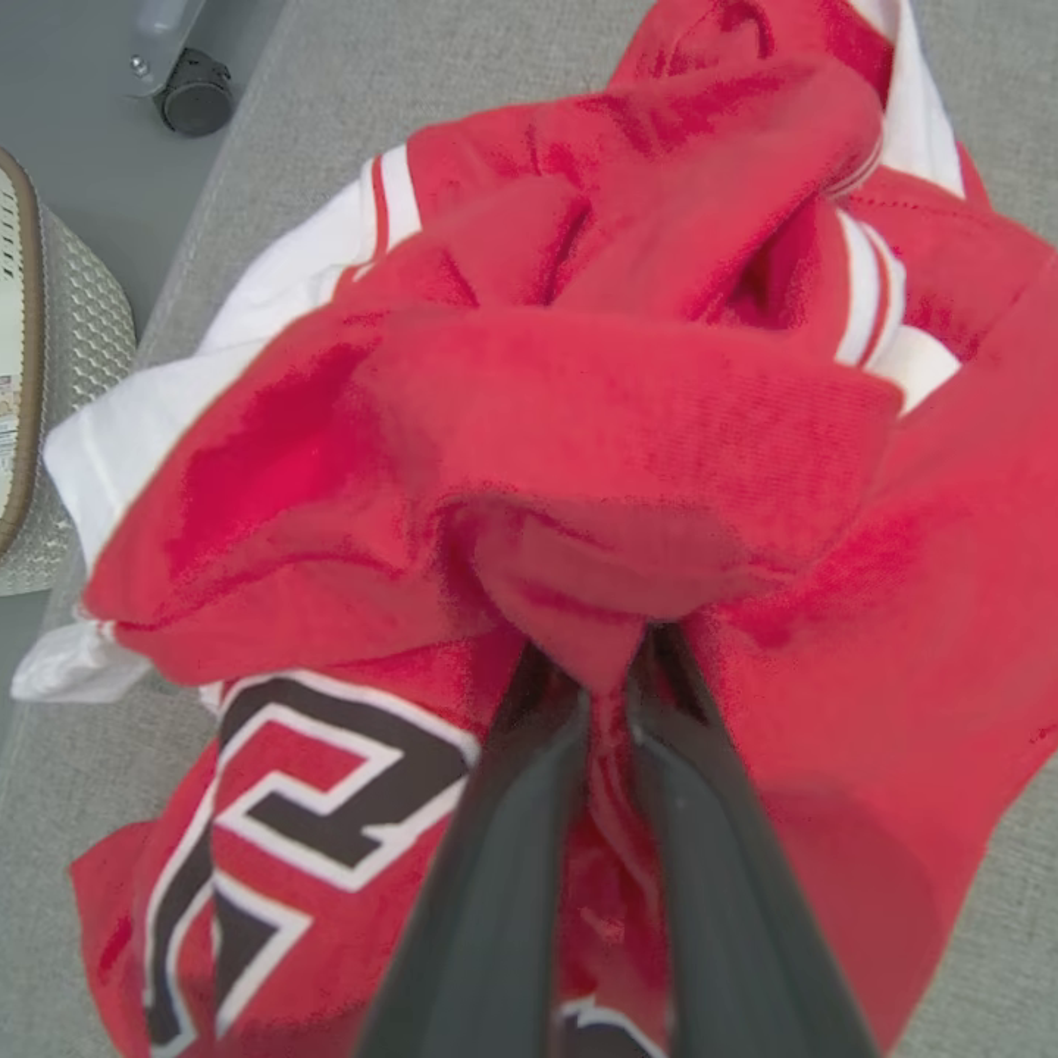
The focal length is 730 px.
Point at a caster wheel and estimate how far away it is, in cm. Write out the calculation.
Location: (196, 93)
Edges: (178, 131), (219, 63)
Size in the image = √((219 − 178)² + (131 − 63)²) = 79 px
Actual size ≈ 6.6 cm
Distance from the camera = focal length × actual size / size in the image = 730 × 6.6 / 79 = 61.0 cm
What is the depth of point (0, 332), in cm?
58.1
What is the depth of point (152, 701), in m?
0.187
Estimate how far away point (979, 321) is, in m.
0.148
